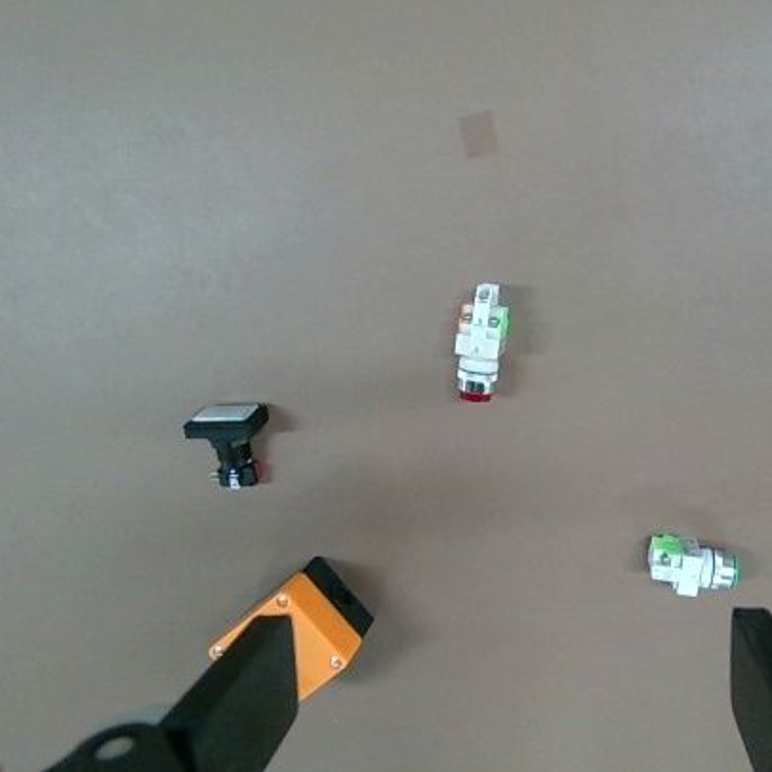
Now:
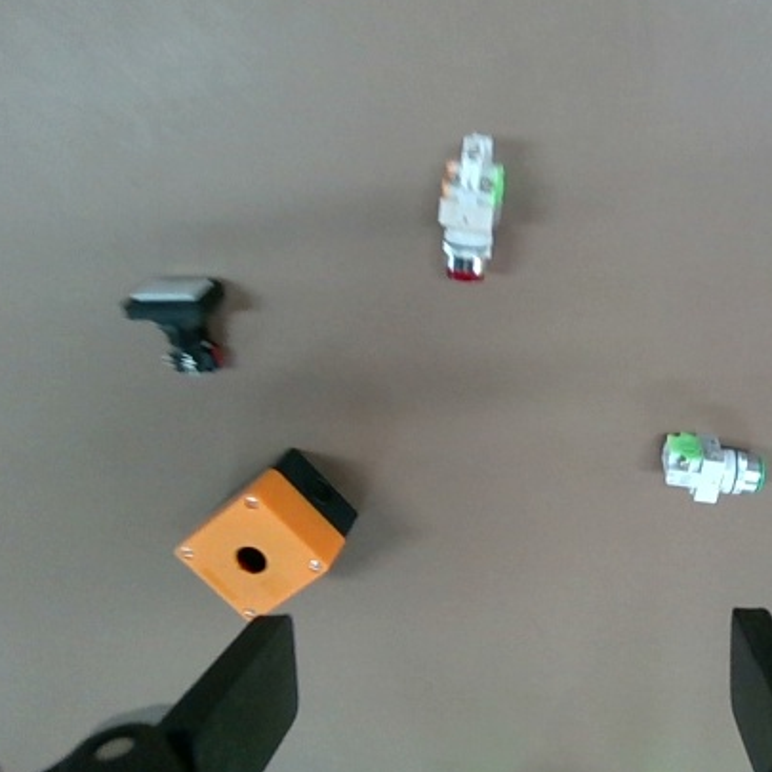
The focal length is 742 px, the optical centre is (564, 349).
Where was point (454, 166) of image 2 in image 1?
[468, 308]
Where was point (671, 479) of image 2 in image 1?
[656, 574]
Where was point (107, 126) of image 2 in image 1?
[185, 280]
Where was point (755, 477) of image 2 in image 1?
[730, 572]
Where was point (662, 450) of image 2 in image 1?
[647, 551]
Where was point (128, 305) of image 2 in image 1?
[187, 426]
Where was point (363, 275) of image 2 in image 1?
[388, 399]
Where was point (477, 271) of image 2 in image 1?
[486, 393]
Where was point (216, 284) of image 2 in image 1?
[263, 408]
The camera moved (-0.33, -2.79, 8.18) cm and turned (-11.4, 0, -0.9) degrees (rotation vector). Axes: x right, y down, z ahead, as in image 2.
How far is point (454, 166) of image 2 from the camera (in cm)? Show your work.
Match in image 1: (468, 308)
Lens distortion: small
Corrected for the turn = (468, 308) rotated by (11.4, 0, 0.9) degrees = (467, 155)
Disparity in x = 467 - 454 = 13 px
Pixels from centre = 467 - 564 = -97 px
Depth = (focal length * move right - pixels from centre * move ahead) / disparity = (742 * (-0.33) - (-97) * 8.18) / 13 = (-244.86 - (-793.46)) / 13 = 548.6 / 13 = 42.2 cm
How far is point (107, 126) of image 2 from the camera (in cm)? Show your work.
Match in image 1: (185, 280)
Lens distortion: small
Corrected for the turn = (185, 280) rotated by (11.4, 0, 0.9) degrees = (172, 120)
Disparity in x = 172 - 107 = 65 px
Pixels from centre = 172 - 564 = -392 px
Depth = (focal length * move right - pixels from centre * move ahead) / disparity = (742 * (-0.33) - (-392) * 8.18) / 65 = (-244.86 - (-3206.56)) / 65 = 2961.7 / 65 = 45.6 cm
